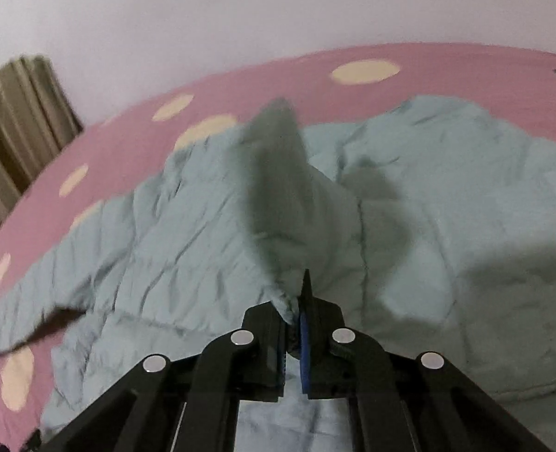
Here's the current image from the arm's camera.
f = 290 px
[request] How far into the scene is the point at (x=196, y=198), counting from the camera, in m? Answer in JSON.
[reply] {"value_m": 0.282}
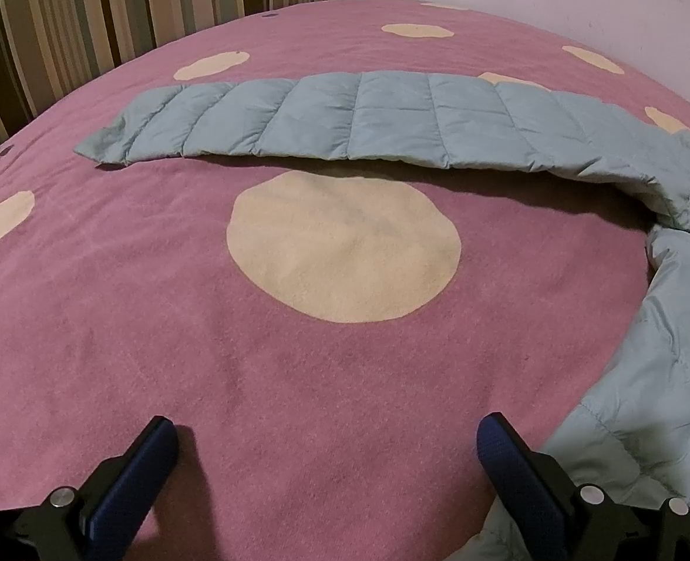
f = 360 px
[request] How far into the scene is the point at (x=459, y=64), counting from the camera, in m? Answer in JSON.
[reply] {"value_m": 0.326}
